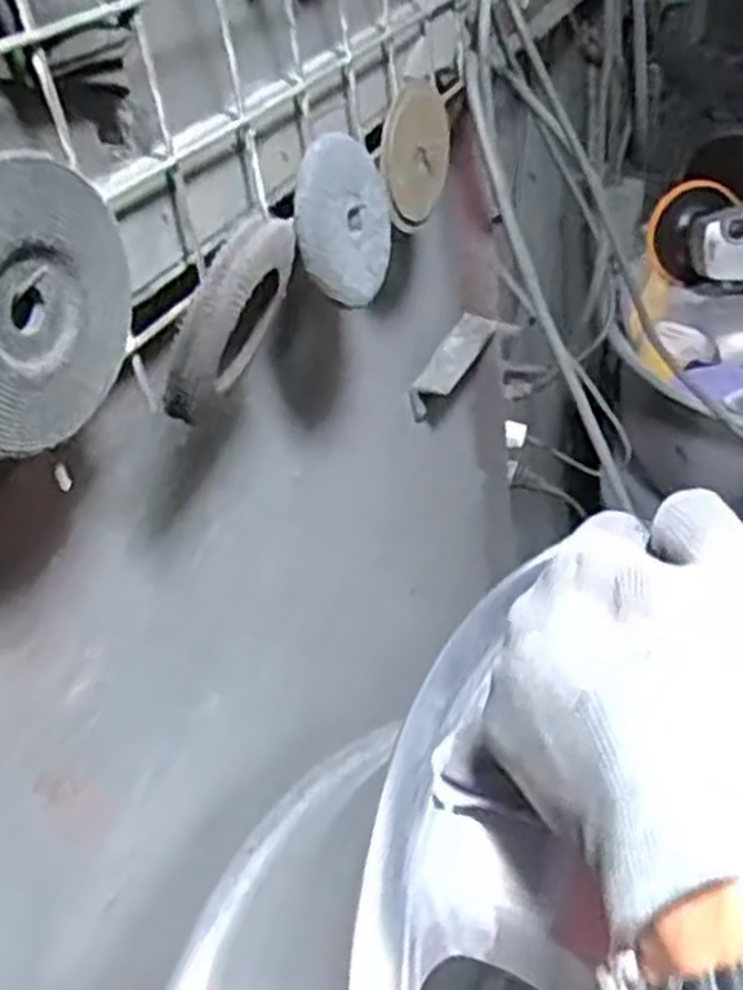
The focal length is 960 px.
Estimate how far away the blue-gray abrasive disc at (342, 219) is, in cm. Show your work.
Opposite edges: (339, 131), (349, 308)
Real size ≈ 9.2 cm
Size in pixels = √((349 - 339)² + (308 - 131)²) = 177 px
Depth = focal length · real size / size in pixels = 960 · 9.2 / 177 = 49.9 cm
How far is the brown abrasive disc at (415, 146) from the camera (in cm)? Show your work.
Opposite edges: (421, 78), (408, 232)
Real size ≈ 9.3 cm
Size in pixels = √((421 - 408)² + (232 - 78)²) = 155 px
Depth = focal length · real size / size in pixels = 960 · 9.3 / 155 = 57.6 cm
